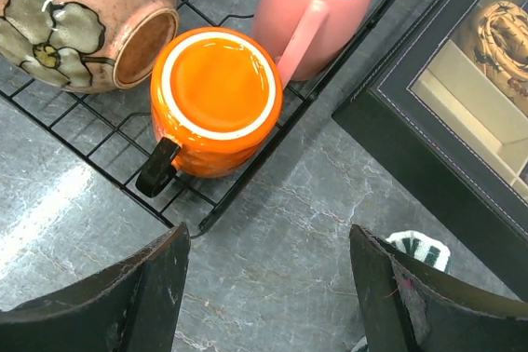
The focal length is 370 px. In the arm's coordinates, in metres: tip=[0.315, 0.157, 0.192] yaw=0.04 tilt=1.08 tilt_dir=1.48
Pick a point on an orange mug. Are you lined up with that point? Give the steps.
Orange mug: at (216, 84)
Spot straight below the gripper: (222, 248)
Gap right in the picture: about -0.018 m
Gap up in the picture: about 0.097 m
Picture right, in the arm's axes = (cos(yaw), sin(yaw)) = (cos(0.04), sin(0.04)) = (0.999, 0.040)
Picture up, in the arm's axes = (-sin(yaw), cos(yaw)) = (-0.040, 0.999)
Move = gap right * picture right + gap up * picture up = -0.018 * (0.999, 0.040) + 0.097 * (-0.040, 0.999) = (-0.022, 0.096) m
Target = tip + move = (0.315, 0.157) + (-0.022, 0.096) = (0.293, 0.253) m
Distance to move = sqrt((-0.022)^2 + 0.096^2) = 0.098 m
Lined up (within 0.02 m)? 0.098 >= 0.02, so no
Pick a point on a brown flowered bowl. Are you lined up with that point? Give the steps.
Brown flowered bowl: at (86, 26)
Spot straight below the gripper: (222, 248)
Gap right in the picture: about -0.092 m
Gap up in the picture: about 0.119 m
Picture right, in the arm's axes = (cos(yaw), sin(yaw)) = (cos(0.04), sin(0.04)) = (0.999, 0.040)
Picture up, in the arm's axes = (-sin(yaw), cos(yaw)) = (-0.040, 0.999)
Move = gap right * picture right + gap up * picture up = -0.092 * (0.999, 0.040) + 0.119 * (-0.040, 0.999) = (-0.097, 0.115) m
Target = tip + move = (0.315, 0.157) + (-0.097, 0.115) = (0.218, 0.272) m
Distance to move = sqrt((-0.097)^2 + 0.115^2) = 0.150 m
Lined up (within 0.02 m)? 0.150 >= 0.02, so no
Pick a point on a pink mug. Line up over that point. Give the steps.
Pink mug: at (314, 3)
Spot straight below the gripper: (222, 248)
Gap right in the picture: about 0.042 m
Gap up in the picture: about 0.153 m
Picture right, in the arm's axes = (cos(yaw), sin(yaw)) = (cos(0.04), sin(0.04)) = (0.999, 0.040)
Picture up, in the arm's axes = (-sin(yaw), cos(yaw)) = (-0.040, 0.999)
Move = gap right * picture right + gap up * picture up = 0.042 * (0.999, 0.040) + 0.153 * (-0.040, 0.999) = (0.036, 0.155) m
Target = tip + move = (0.315, 0.157) + (0.036, 0.155) = (0.351, 0.312) m
Distance to move = sqrt(0.036^2 + 0.155^2) = 0.159 m
Lined up already (within 0.02 m)? 0.159 >= 0.02, so no
